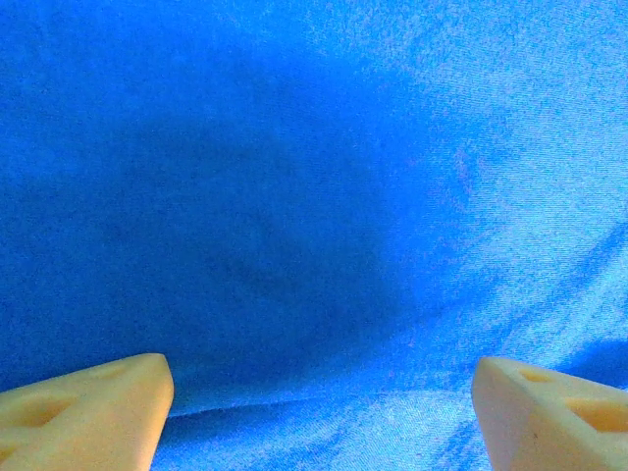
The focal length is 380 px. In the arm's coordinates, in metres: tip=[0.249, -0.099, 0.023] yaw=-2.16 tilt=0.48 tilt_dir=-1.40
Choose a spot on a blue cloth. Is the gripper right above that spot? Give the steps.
Blue cloth: pixel (326, 203)
Spot straight below the gripper: (305, 356)
Gap right in the picture ≈ 0.006 m
Gap up in the picture ≈ 0.041 m
Picture right, in the arm's axes = (cos(yaw), sin(yaw)) = (cos(-2.16), sin(-2.16)) = (-0.556, -0.831)
Picture up, in the arm's axes = (-sin(yaw), cos(yaw)) = (0.831, -0.556)
Move = gap right × picture right + gap up × picture up = 0.006 × (-0.556, -0.831) + 0.041 × (0.831, -0.556) = (0.031, -0.028) m
New position = tip + move = (0.249, -0.099) + (0.031, -0.028) = (0.280, -0.127) m
Length of the move = √(0.031² + (-0.028)²) = 0.042 m
Lined up (within 0.02 m)? 0.042 ≥ 0.02, so no
